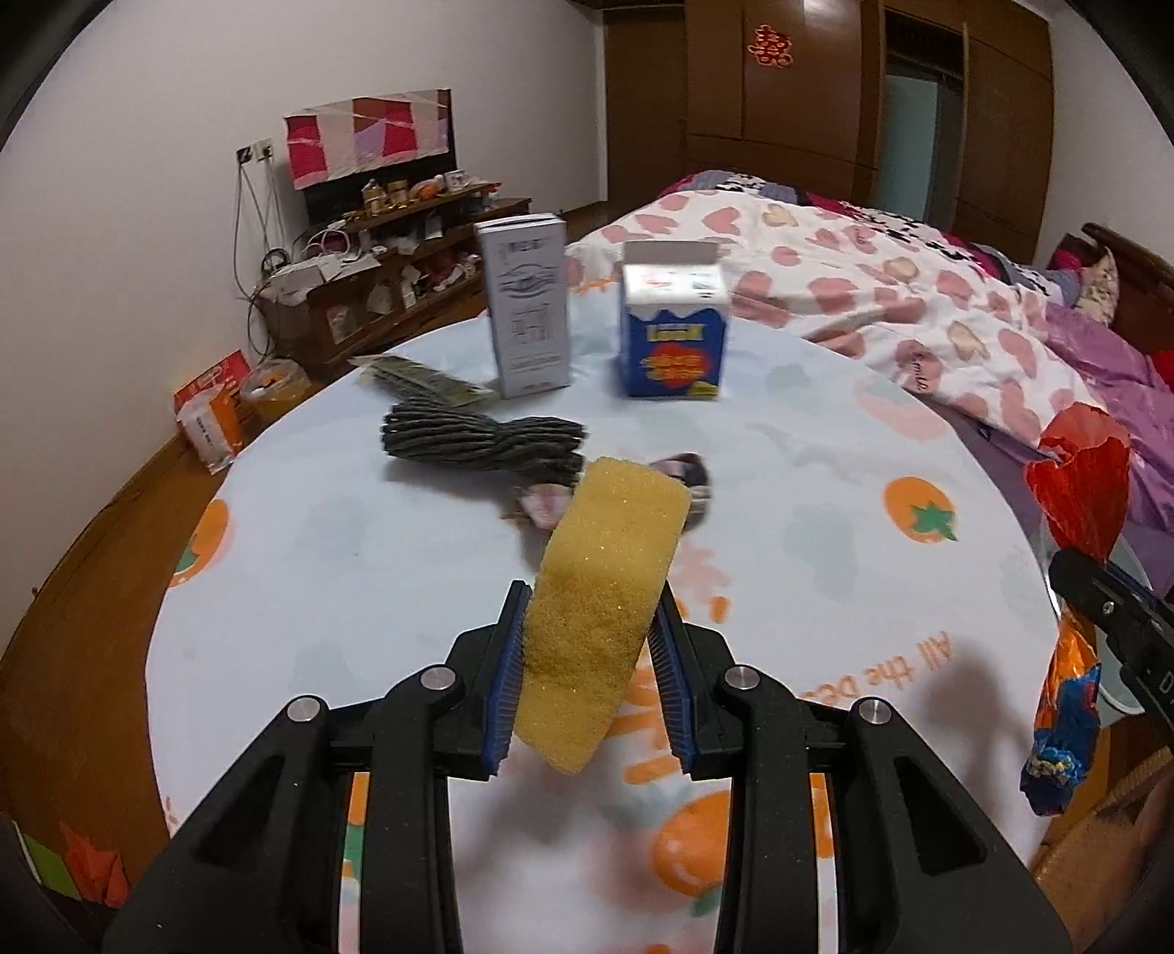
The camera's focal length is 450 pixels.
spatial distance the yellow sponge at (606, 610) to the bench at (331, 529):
8.2 inches
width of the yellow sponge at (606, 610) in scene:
1.1 inches
